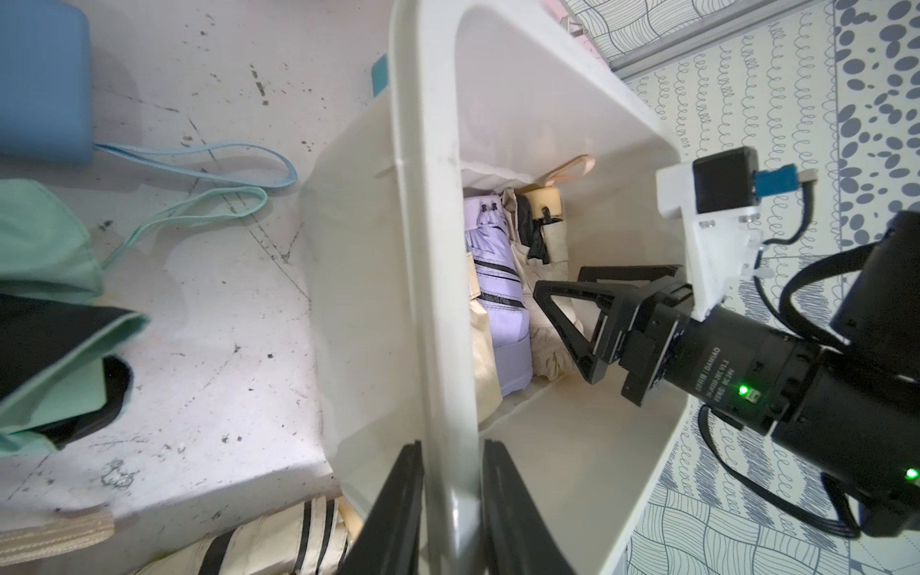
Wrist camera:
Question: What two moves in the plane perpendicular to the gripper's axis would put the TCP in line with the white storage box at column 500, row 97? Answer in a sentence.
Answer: You'd move 2.0 cm to the right and 9.1 cm up.

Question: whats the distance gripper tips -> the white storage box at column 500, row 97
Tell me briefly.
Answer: About 13.1 cm.

